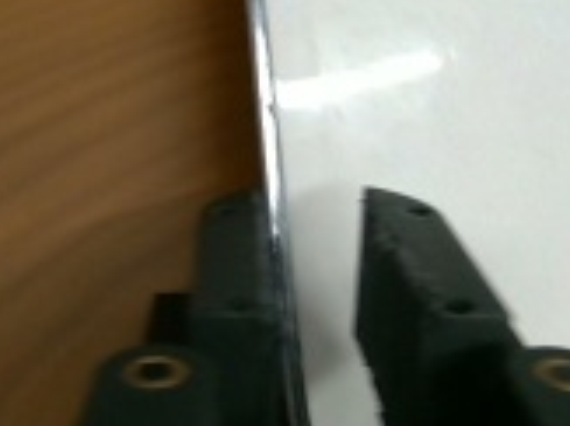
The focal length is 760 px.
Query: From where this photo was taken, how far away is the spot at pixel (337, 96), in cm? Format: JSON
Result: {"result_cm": 13.5}
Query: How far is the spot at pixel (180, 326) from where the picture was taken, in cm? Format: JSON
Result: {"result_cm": 8.2}
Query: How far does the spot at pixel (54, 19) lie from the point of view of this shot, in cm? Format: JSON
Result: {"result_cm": 13.0}
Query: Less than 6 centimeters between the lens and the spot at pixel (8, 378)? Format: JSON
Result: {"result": false}
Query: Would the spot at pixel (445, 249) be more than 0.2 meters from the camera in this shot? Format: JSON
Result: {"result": false}
